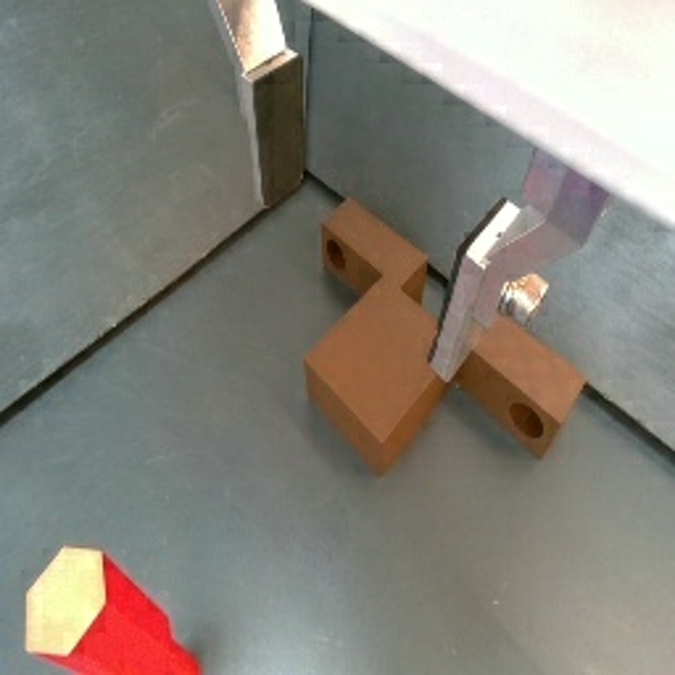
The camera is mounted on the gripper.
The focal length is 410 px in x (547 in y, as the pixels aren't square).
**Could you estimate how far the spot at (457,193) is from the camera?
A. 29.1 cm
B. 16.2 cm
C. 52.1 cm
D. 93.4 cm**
A

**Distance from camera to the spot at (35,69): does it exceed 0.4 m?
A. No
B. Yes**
A

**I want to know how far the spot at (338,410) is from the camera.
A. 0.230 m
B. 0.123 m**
A

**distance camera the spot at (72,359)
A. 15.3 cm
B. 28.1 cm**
B

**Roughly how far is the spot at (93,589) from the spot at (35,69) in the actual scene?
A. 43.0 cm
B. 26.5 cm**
B

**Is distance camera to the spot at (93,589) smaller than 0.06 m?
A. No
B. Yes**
A

